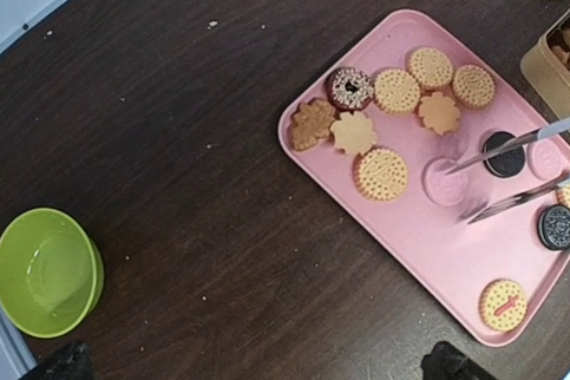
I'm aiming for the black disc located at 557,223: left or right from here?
right
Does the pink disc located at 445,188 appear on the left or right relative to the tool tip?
right
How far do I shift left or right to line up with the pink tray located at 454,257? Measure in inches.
right by 7.0 inches
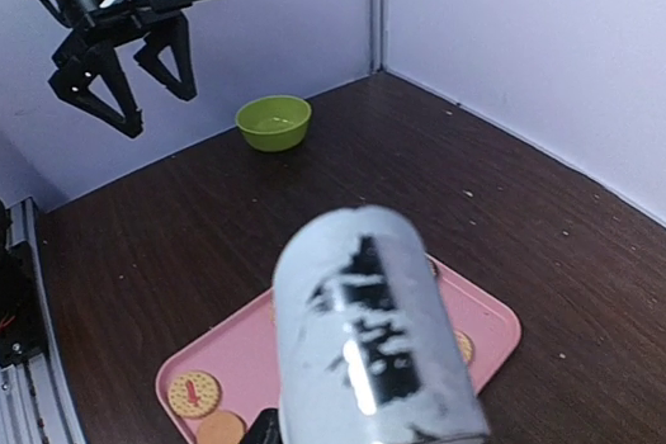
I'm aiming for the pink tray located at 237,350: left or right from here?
left
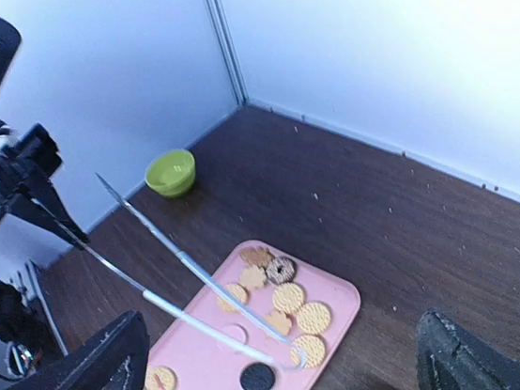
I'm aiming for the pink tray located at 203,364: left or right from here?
left
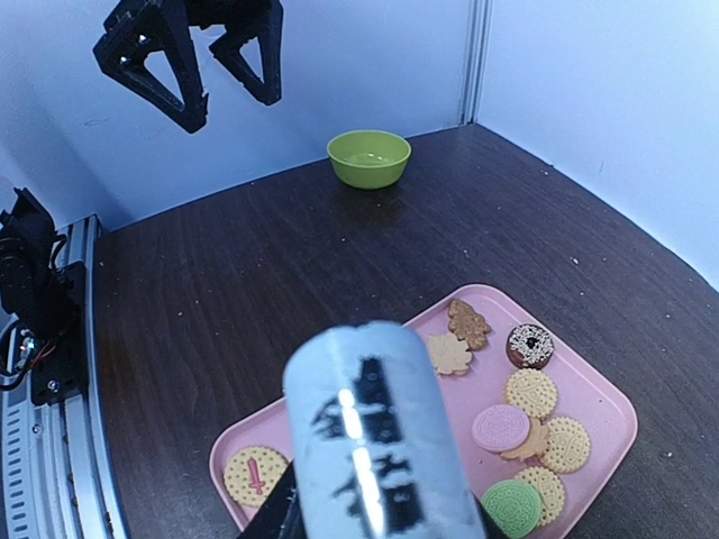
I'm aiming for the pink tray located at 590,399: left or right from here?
right
